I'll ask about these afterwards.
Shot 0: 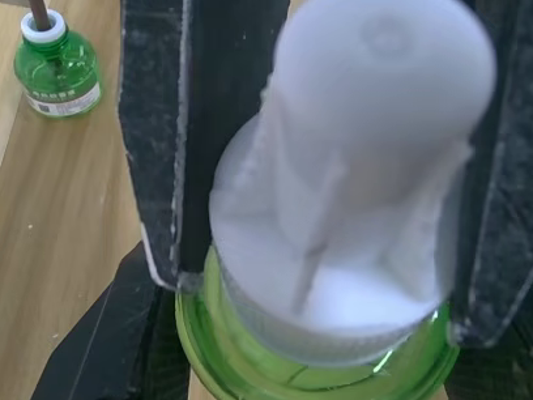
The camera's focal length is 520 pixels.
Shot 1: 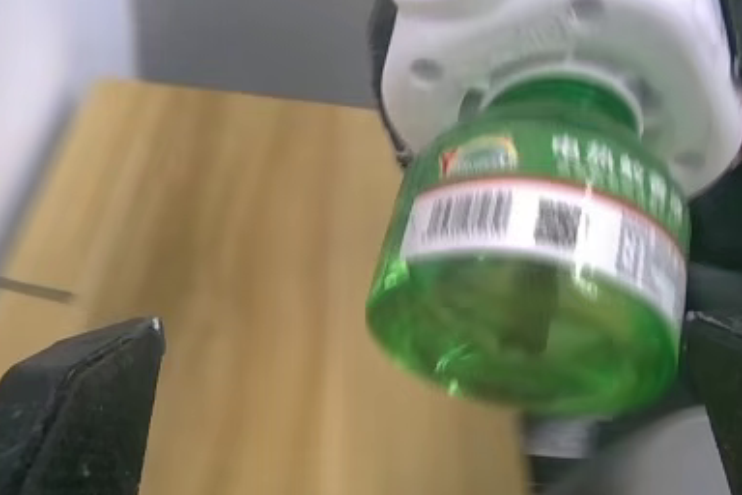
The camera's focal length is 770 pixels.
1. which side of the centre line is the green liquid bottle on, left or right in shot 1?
right
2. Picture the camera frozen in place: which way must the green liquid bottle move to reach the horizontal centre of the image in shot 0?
right
